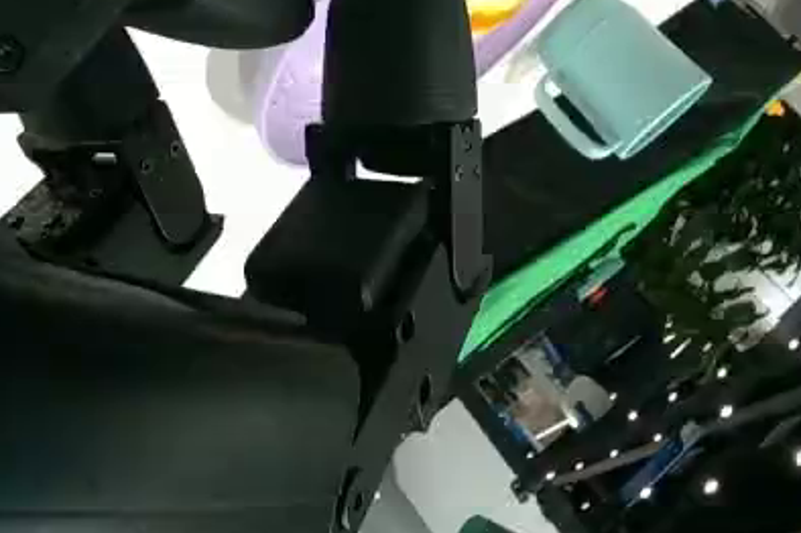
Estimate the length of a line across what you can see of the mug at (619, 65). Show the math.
Real size ~ 9.2 cm
Edges: (556, 129), (657, 28)
Apparent size = sqrt((657 - 556)**2 + (129 - 28)**2) = 143 px
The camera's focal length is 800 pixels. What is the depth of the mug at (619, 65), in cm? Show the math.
Depth = focal length * real size / apparent size = 800 * 9.2 / 143 = 51.5 cm
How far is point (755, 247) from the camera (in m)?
3.76
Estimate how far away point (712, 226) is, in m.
3.77
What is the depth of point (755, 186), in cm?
367.7
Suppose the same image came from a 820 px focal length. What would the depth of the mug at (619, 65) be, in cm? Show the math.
Depth = focal length * real size / apparent size = 820 * 9.2 / 143 = 52.8 cm
